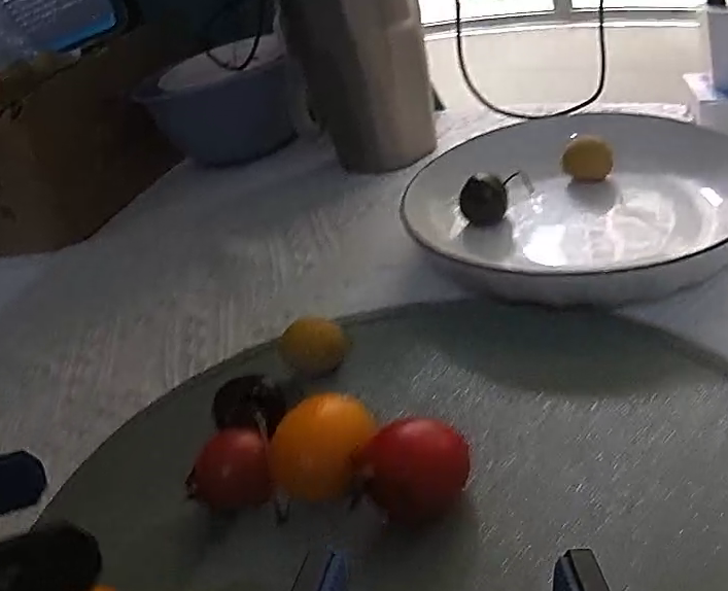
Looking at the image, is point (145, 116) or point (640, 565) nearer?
point (640, 565)

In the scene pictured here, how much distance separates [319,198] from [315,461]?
25.2 cm

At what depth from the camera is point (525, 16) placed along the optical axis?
1823 mm

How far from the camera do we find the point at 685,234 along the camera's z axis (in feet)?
0.868

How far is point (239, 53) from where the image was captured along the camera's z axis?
472 mm

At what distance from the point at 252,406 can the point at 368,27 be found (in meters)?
0.256

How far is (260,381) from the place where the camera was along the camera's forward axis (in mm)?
226

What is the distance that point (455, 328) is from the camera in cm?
25.7

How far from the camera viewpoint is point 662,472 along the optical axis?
170mm

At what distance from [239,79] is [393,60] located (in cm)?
12.6

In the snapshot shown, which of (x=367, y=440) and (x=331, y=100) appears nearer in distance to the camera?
(x=367, y=440)

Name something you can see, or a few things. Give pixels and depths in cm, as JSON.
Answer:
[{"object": "dark fruit", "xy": [484, 198], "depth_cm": 30.4}, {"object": "yellow fruit", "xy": [584, 157], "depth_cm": 32.0}, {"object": "steel tumbler", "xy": [360, 57], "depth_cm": 38.0}, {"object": "white plate", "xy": [664, 273], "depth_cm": 21.4}, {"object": "cardboard box", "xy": [36, 160], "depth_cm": 42.9}]

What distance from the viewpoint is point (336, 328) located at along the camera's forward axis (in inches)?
9.96

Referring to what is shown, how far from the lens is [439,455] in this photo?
0.174m

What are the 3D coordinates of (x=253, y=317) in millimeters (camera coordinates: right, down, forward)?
(-55, 10, 312)

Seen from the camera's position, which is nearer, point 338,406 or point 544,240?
point 338,406

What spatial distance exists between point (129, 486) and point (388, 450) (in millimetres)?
121

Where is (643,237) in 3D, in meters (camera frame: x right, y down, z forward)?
(0.126, -0.030, 0.271)
